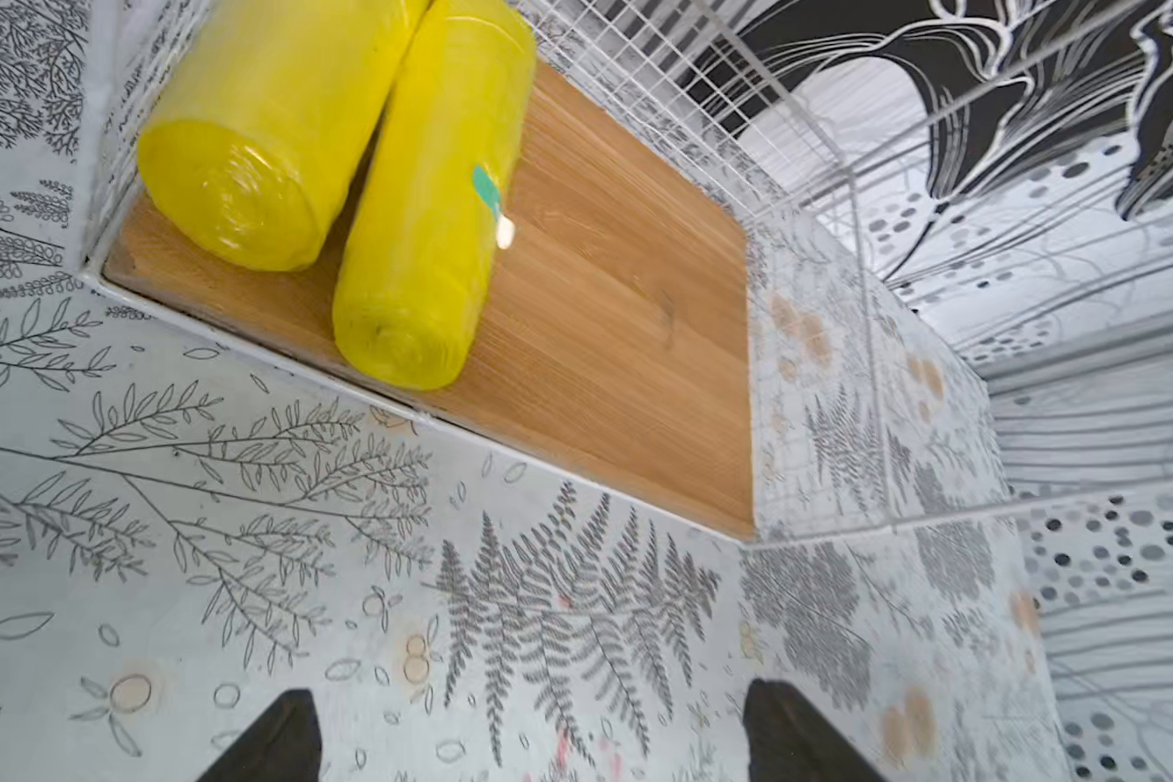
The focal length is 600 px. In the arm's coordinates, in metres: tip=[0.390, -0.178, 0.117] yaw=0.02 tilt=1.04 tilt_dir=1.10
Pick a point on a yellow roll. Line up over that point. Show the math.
Yellow roll: pixel (256, 136)
Where the gripper would land: (302, 678)
Error right in the image ≈ -0.048 m
Error up in the image ≈ 0.115 m
Image right, in the arm's axes = (cos(yaw), sin(yaw)) = (cos(0.02), sin(0.02)) = (1.000, 0.020)
Image up, in the arm's axes = (-sin(yaw), cos(yaw)) = (-0.020, 1.000)
Move = error right · image right + error up · image up = -0.048 · (1.000, 0.020) + 0.115 · (-0.020, 1.000) = (-0.050, 0.114) m
Goal = tip + move = (0.390, -0.178) + (-0.050, 0.114) = (0.340, -0.064) m
Distance to move = √((-0.050)² + 0.114²) = 0.124 m
Lined up already (within 0.02 m)? 0.124 ≥ 0.02, so no
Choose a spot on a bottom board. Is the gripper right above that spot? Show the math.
Bottom board: pixel (608, 382)
Where the gripper would land: (302, 678)
Error right in the image ≈ 0.115 m
Error up in the image ≈ 0.109 m
Image right, in the arm's axes = (cos(yaw), sin(yaw)) = (cos(0.02), sin(0.02)) = (1.000, 0.020)
Image up, in the arm's axes = (-sin(yaw), cos(yaw)) = (-0.020, 1.000)
Move = error right · image right + error up · image up = 0.115 · (1.000, 0.020) + 0.109 · (-0.020, 1.000) = (0.113, 0.111) m
Goal = tip + move = (0.390, -0.178) + (0.113, 0.111) = (0.503, -0.067) m
Distance to move = √(0.113² + 0.111²) = 0.158 m
Lined up (within 0.02 m)? 0.158 ≥ 0.02, so no
